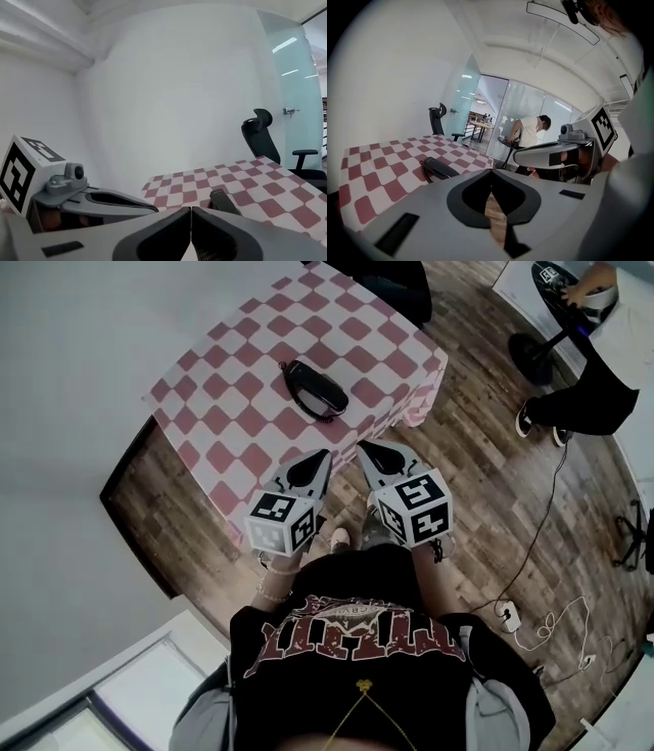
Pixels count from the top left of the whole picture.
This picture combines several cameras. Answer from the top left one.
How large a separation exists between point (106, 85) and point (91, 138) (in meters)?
0.642

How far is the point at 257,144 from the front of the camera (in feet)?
2.326

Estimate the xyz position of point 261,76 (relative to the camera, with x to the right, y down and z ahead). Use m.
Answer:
(1.056, -0.662, 1.058)

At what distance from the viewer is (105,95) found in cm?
138.2

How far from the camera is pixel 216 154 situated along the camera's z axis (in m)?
1.225

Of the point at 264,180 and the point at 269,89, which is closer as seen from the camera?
the point at 264,180

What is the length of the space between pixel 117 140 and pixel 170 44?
1.210 metres

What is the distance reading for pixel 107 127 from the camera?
4.641 feet

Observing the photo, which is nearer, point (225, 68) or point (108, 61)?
point (225, 68)

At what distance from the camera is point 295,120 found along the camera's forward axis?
38.11 inches

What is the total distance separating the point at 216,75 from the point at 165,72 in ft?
1.741

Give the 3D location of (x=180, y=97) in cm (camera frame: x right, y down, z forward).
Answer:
(16.7, -34.9, 124.7)

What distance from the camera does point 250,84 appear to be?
1.099 metres

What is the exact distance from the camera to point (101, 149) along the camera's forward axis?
57.41 inches

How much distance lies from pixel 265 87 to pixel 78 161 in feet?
7.553

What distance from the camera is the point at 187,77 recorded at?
1.215 metres

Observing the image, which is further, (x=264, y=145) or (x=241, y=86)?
(x=241, y=86)
